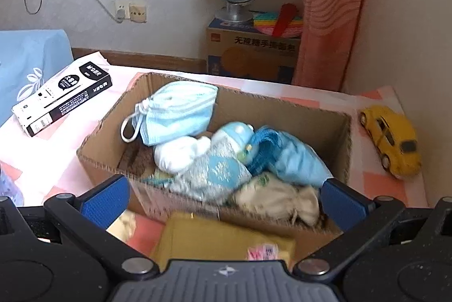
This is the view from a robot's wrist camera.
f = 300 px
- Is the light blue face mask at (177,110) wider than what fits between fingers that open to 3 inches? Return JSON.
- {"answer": false}
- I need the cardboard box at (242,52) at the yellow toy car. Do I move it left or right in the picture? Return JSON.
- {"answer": "right"}
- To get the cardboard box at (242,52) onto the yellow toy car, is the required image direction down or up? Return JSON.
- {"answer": "down"}
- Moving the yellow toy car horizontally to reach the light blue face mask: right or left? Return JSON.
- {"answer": "left"}
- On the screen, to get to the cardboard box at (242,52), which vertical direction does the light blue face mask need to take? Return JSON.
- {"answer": "up"}
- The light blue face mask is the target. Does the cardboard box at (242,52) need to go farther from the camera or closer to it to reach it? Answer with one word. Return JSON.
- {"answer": "closer"}
